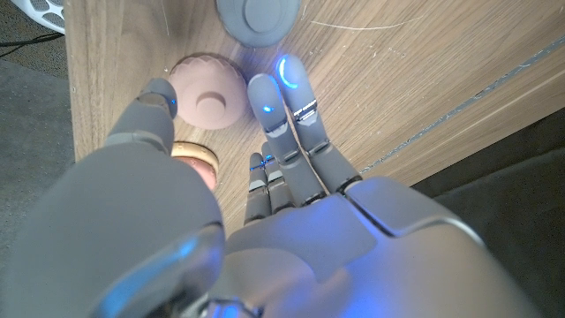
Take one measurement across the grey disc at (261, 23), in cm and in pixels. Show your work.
Real span ≈ 5.3 cm
Edge pixels: (223, 23), (294, 23)
Apparent span = 294 - 223 = 71 px
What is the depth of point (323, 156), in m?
0.108
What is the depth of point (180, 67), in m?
0.169
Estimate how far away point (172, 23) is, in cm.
15.0
